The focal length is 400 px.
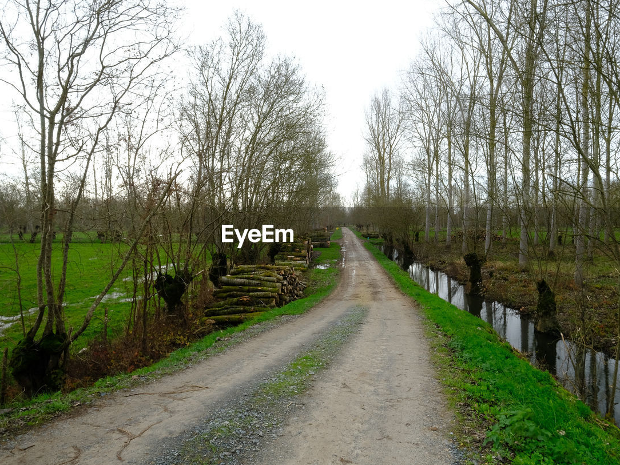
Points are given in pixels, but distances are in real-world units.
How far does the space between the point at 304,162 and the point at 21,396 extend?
722 inches

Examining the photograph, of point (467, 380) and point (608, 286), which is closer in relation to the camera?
point (467, 380)

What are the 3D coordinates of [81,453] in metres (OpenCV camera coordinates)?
(-2.48, 2.40, 4.35)

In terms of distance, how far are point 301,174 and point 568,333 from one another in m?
17.0

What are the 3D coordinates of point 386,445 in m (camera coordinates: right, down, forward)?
(0.87, 2.41, 4.49)

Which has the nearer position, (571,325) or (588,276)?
(571,325)

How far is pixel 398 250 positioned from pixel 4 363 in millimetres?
39877

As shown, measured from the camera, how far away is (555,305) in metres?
12.7

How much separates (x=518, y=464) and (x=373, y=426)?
1.61 meters

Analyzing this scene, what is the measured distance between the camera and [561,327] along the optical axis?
12.8 meters

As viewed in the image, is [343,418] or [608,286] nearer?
[343,418]

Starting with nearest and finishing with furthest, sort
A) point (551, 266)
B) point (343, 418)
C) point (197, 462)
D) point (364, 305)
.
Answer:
point (197, 462), point (343, 418), point (364, 305), point (551, 266)

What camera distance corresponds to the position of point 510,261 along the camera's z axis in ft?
80.7

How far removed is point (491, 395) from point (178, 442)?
14.5 feet

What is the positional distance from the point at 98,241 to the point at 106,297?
6.95 m

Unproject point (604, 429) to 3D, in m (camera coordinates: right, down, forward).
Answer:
(4.50, 3.00, 6.03)

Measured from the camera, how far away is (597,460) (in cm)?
449

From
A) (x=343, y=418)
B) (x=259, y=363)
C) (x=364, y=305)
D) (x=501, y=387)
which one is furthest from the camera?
(x=364, y=305)

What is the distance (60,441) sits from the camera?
15.2 feet

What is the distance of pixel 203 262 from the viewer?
16.4 m

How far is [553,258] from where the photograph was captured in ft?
74.3

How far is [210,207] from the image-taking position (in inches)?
631

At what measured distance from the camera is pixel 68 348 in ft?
27.9
